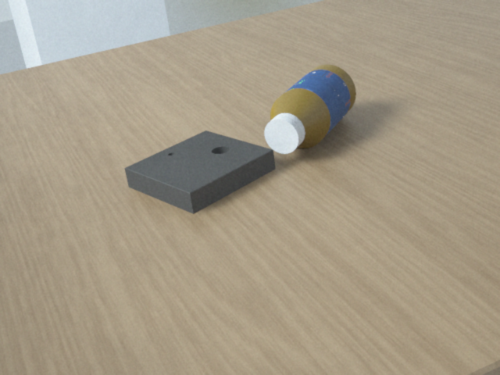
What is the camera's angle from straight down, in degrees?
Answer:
64
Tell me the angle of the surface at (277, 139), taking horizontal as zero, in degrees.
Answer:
90
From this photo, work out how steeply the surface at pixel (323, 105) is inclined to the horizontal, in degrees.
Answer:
61
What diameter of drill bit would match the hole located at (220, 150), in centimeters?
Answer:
1.5
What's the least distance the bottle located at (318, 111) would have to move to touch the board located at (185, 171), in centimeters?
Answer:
0.5
